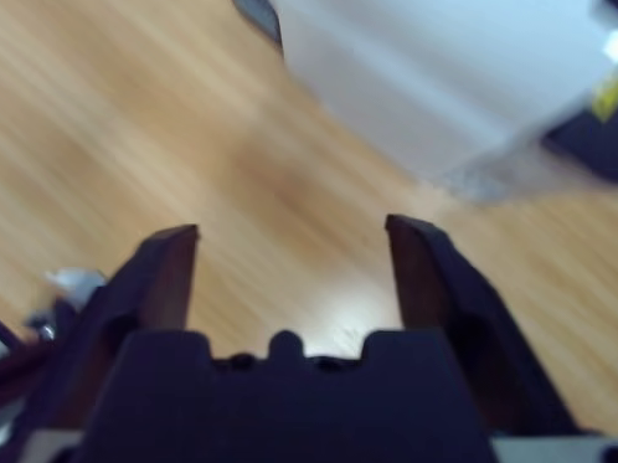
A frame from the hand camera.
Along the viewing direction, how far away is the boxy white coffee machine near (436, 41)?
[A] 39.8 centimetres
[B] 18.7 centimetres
B
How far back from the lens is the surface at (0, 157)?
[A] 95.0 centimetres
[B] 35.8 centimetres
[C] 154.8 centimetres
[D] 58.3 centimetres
B
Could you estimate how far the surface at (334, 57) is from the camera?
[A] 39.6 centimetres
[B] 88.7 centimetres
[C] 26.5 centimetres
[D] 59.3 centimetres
C
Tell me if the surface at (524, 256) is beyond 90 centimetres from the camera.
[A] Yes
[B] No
B
